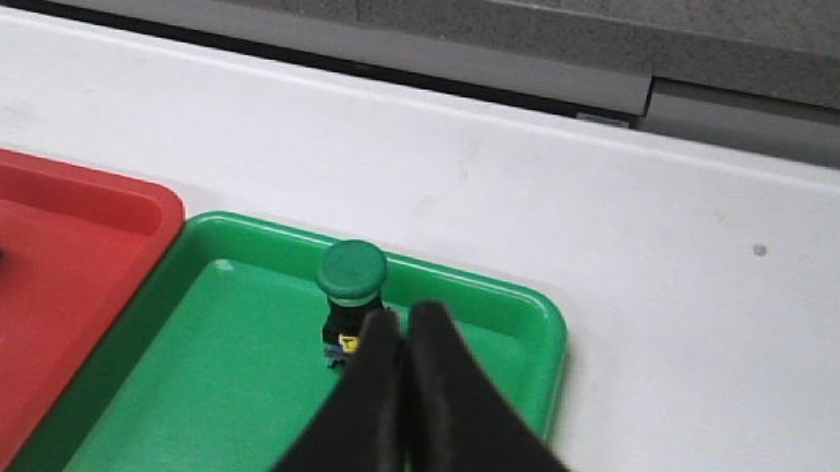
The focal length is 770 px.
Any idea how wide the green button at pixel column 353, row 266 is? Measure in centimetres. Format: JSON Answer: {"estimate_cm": 3.6}
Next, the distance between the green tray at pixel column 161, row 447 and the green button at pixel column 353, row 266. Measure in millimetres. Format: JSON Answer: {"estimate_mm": 141}
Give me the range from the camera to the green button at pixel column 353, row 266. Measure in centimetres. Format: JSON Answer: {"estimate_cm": 39.8}
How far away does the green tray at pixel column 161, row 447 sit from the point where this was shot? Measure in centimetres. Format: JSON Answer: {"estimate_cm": 41.2}
